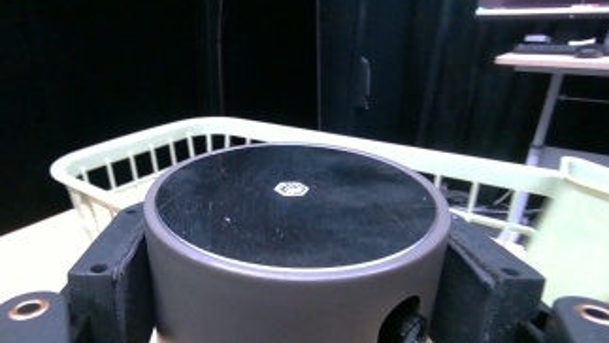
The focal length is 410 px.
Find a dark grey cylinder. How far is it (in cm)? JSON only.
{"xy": [296, 230], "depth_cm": 7.5}
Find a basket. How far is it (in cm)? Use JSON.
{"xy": [585, 236], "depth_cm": 25.2}
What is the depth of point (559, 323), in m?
0.06
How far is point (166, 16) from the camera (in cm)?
144.5
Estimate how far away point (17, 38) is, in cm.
111.7
